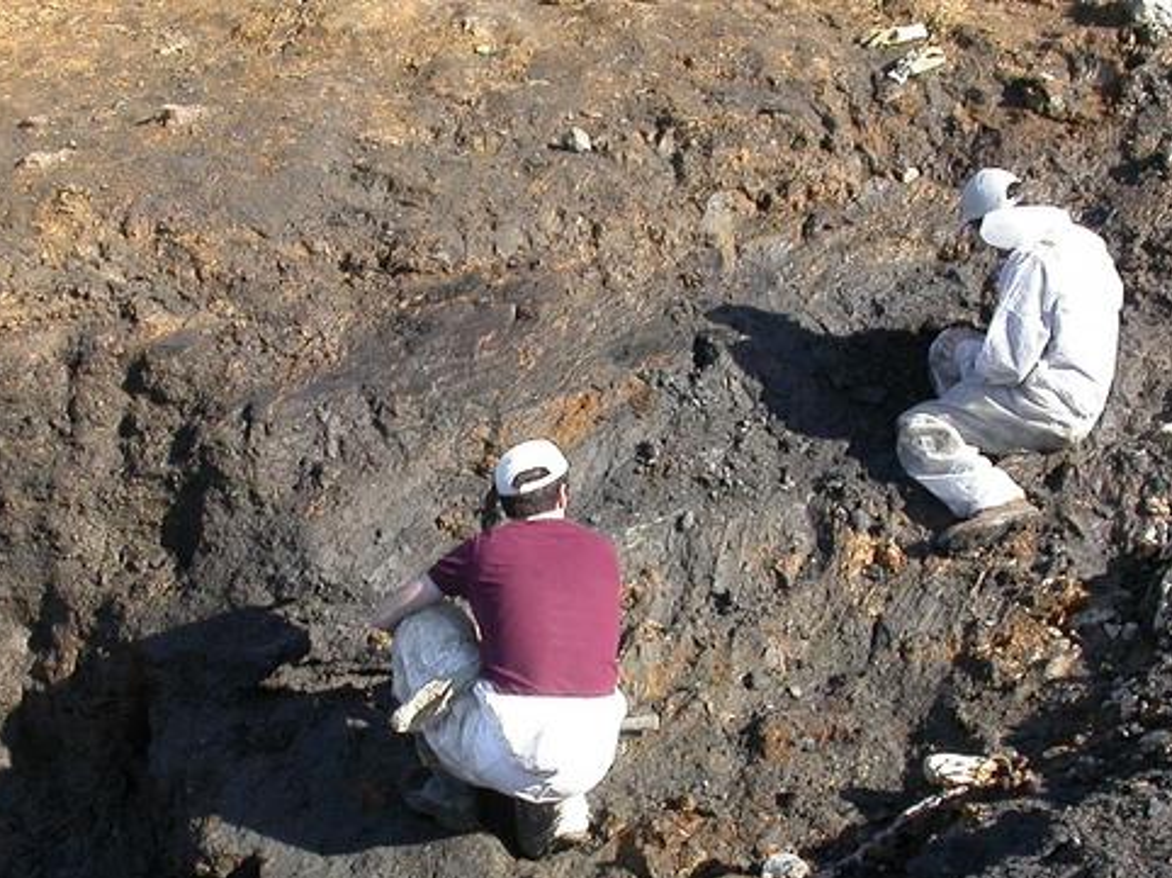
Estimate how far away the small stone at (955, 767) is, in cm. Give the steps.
Opposite edges: (922, 769), (997, 769)
Actual span ≈ 21.2 cm
Apparent span = 997 - 922 = 75 px
Focal length ≈ 2000 px
Distance = focal length × actual span / apparent span = 2000 × 21.2 / 75 = 565.3 cm
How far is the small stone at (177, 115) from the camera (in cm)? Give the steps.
Opposite edges: (155, 115), (207, 117)
Actual span ≈ 18.4 cm
Apparent span = √((207 - 155)² + (117 - 115)²) = 52 px
Distance = focal length × actual span / apparent span = 2000 × 18.4 / 52 = 707.7 cm
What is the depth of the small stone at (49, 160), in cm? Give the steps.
Opposite edges: (17, 162), (71, 157)
Actual span ≈ 18.5 cm
Apparent span = √((71 - 17)² + (162 - 157)²) = 54 px
Distance = focal length × actual span / apparent span = 2000 × 18.5 / 54 = 685.2 cm
